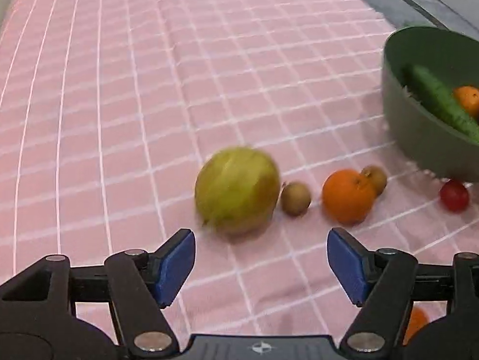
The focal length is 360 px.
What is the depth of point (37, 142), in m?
0.344
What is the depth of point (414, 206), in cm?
31.7
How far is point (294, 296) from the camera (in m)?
0.259
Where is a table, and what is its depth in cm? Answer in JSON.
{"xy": [162, 44], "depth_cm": 46.6}
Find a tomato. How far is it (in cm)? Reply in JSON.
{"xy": [454, 196], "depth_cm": 29.9}
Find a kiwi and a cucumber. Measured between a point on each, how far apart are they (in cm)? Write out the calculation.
Kiwi: pixel (296, 198), depth ≈ 29.4 cm
Cucumber: pixel (449, 105), depth ≈ 35.2 cm
Gap across the image ≈ 19.5 cm
Depth gap = 35.2 - 29.4 = 5.8 cm
Distance = sqrt(gap across the image^2 + depth gap^2) = sqrt(19.5^2 + 5.8^2) = 20.3 cm
